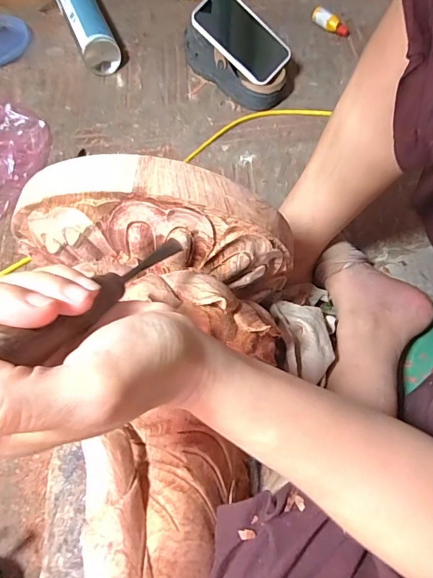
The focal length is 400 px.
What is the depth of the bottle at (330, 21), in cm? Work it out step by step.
Edges: (312, 12), (349, 34)
True span ≈ 7.6 cm
Span in pixels = √((349 - 312)² + (34 - 12)²) = 43 px
Distance = focal length × true span / span in pixels = 400 × 7.6 / 43 = 70.7 cm
